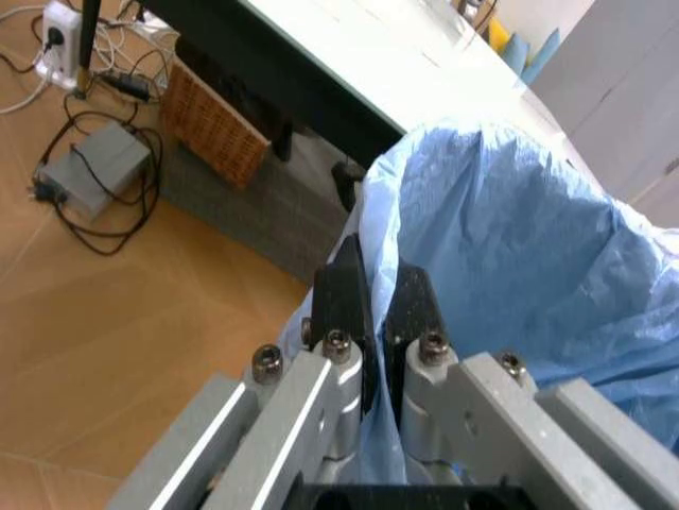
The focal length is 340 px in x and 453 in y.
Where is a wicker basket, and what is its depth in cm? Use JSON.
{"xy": [198, 117], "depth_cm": 94.9}
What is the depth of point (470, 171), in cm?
18.1
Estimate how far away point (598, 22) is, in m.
1.540
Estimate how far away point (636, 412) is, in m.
0.191
